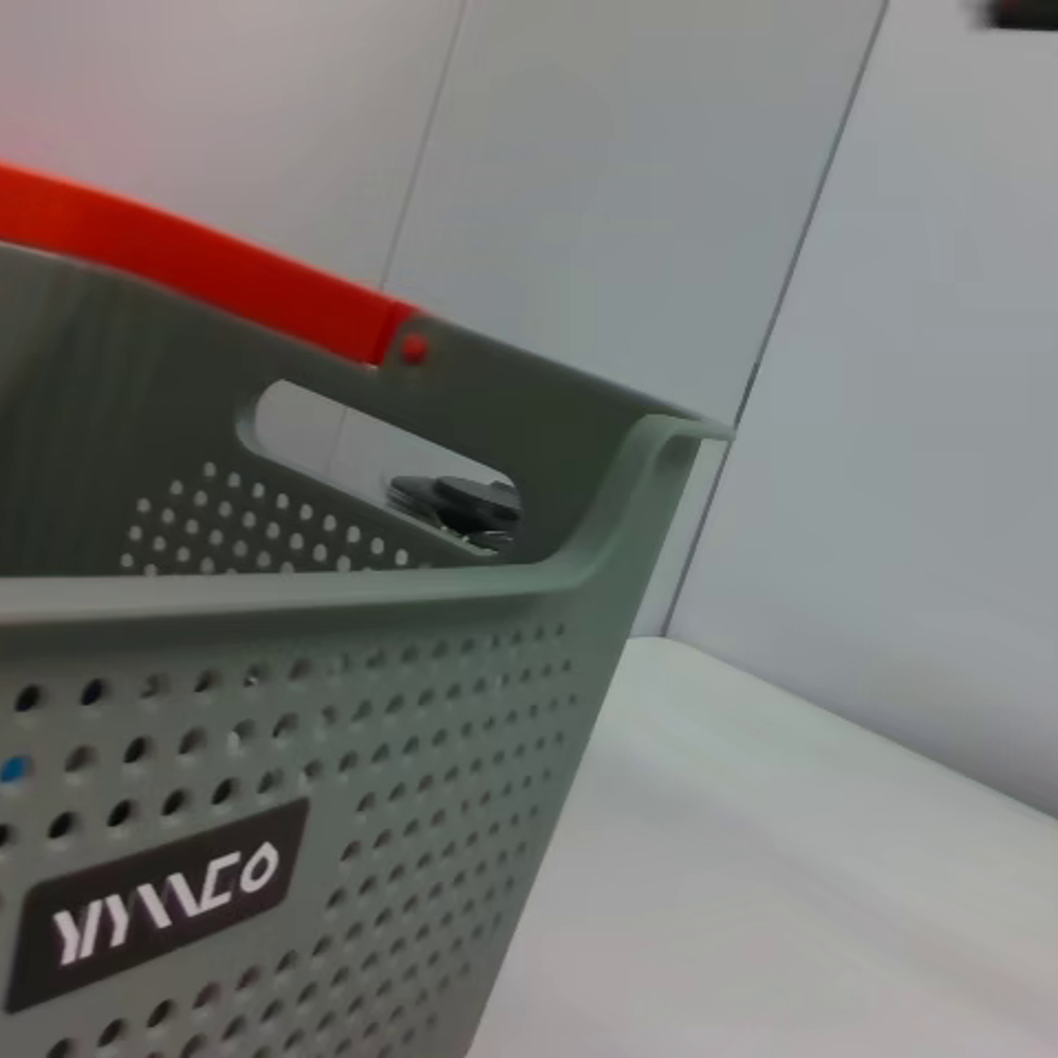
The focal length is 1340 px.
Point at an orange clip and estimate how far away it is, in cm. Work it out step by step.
Pixel: (170, 252)
Edge pixels: (154, 281), (176, 214)
Size in pixels = sqrt((176 - 154)**2 + (281 - 214)**2) = 71 px
Actual size ~ 2.3 cm
Depth = focal length * actual size / size in pixels = 1340 * 2.3 / 71 = 43.4 cm
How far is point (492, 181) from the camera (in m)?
0.64
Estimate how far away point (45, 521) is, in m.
0.46
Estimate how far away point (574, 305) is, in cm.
73.0
